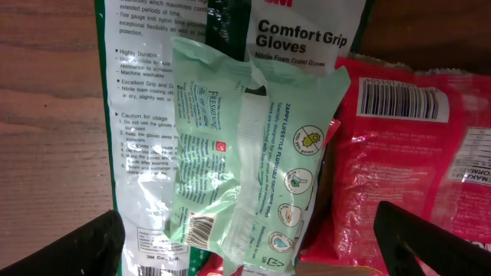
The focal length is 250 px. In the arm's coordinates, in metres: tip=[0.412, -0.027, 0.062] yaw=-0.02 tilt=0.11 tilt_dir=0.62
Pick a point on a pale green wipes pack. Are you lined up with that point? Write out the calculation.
Pale green wipes pack: at (253, 133)
Where the gripper would land: (237, 184)
Offset right in the picture ≈ 0.006 m
Offset up in the picture ≈ 0.028 m
Picture right, in the arm's axes = (cos(yaw), sin(yaw)) = (cos(-0.02), sin(-0.02)) = (1.000, -0.020)
Picture up, in the arm's axes = (-sin(yaw), cos(yaw)) = (0.020, 1.000)
Move = offset right × picture right + offset up × picture up = 0.006 × (1.000, -0.020) + 0.028 × (0.020, 1.000) = (0.007, 0.028) m
Target = tip + move = (0.412, -0.027) + (0.007, 0.028) = (0.419, 0.001) m
Distance to move = √(0.007² + 0.028²) = 0.029 m
Lined up (within 0.02 m)? 0.029 ≥ 0.02, so no
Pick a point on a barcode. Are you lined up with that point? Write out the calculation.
Barcode: at (394, 100)
Where the gripper would land: (237, 184)
Offset right in the picture ≈ 0.081 m
Offset up in the picture ≈ 0.039 m
Picture right, in the arm's axes = (cos(yaw), sin(yaw)) = (cos(-0.02), sin(-0.02)) = (1.000, -0.020)
Picture up, in the arm's axes = (-sin(yaw), cos(yaw)) = (0.020, 1.000)
Move = offset right × picture right + offset up × picture up = 0.081 × (1.000, -0.020) + 0.039 × (0.020, 1.000) = (0.082, 0.037) m
Target = tip + move = (0.412, -0.027) + (0.082, 0.037) = (0.494, 0.010) m
Distance to move = √(0.082² + 0.037²) = 0.090 m
Lined up (within 0.02 m)? 0.090 ≥ 0.02, so no
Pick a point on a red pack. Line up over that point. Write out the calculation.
Red pack: at (413, 150)
Where the gripper would land: (237, 184)
Offset right in the picture ≈ 0.092 m
Offset up in the picture ≈ 0.014 m
Picture right, in the arm's axes = (cos(yaw), sin(yaw)) = (cos(-0.02), sin(-0.02)) = (1.000, -0.020)
Picture up, in the arm's axes = (-sin(yaw), cos(yaw)) = (0.020, 1.000)
Move = offset right × picture right + offset up × picture up = 0.092 × (1.000, -0.020) + 0.014 × (0.020, 1.000) = (0.092, 0.012) m
Target = tip + move = (0.412, -0.027) + (0.092, 0.012) = (0.504, -0.015) m
Distance to move = √(0.092² + 0.012²) = 0.093 m
Lined up before the move (within 0.02 m)? 0.093 ≥ 0.02, so no
